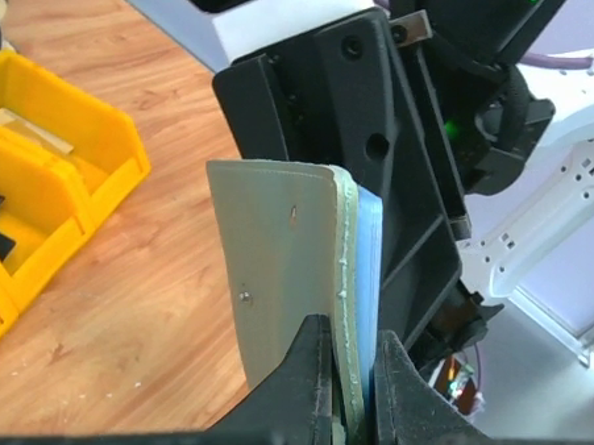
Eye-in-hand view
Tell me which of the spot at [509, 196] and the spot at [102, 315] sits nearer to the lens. the spot at [102, 315]
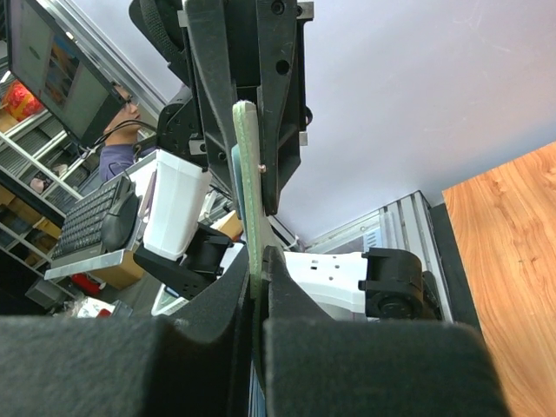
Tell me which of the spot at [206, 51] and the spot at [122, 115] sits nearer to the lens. the spot at [206, 51]
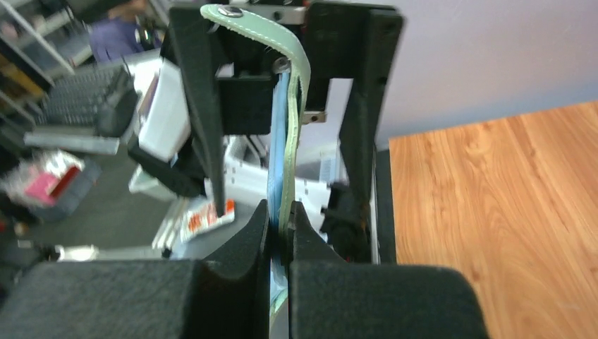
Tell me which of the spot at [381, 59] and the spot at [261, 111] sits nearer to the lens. the spot at [381, 59]
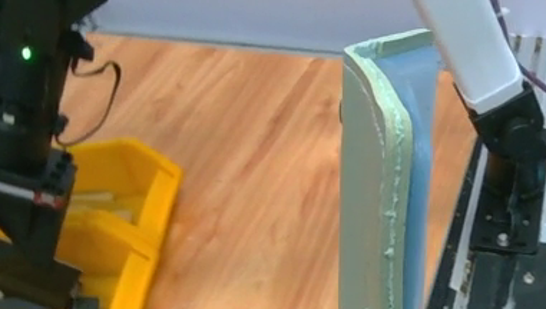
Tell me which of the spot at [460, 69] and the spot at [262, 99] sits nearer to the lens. the spot at [460, 69]
